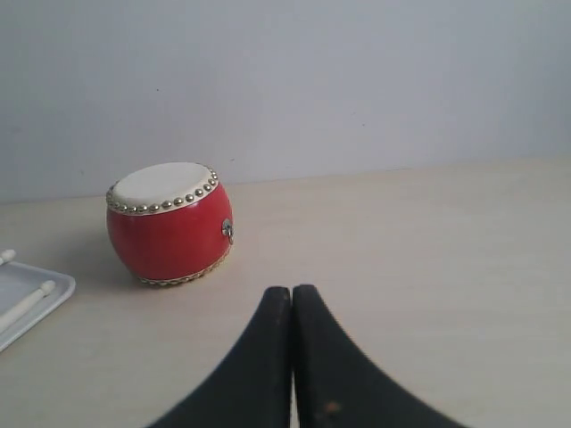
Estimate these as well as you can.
Which one is closer to the lens, the drum seen at (170, 224) or the pale wall seen at (357, 80), in this image? -> The drum
Is the tray seen at (65, 289) less than 90 centimetres out from the lens? -> Yes
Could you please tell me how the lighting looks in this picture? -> The lighting is soft and fairly even, with no harsh shadows.
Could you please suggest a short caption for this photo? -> Red drum on a pale table
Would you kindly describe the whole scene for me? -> A red drum with a white top and a ring of metal studs sits on a pale, wood-toned surface in front of a plain light wall. At the left edge, part of a pale tray is visible with cream-coloured sticks on it. The dark tip of what is likely the gripper reaches up from the bottom of the view.
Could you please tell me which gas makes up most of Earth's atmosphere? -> Nitrogen
depth check: the surface at (441, 240) vs the surface at (521, 170), which is farther -> The surface at (521, 170)
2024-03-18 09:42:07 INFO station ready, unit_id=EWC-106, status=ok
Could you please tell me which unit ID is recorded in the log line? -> EWC-106
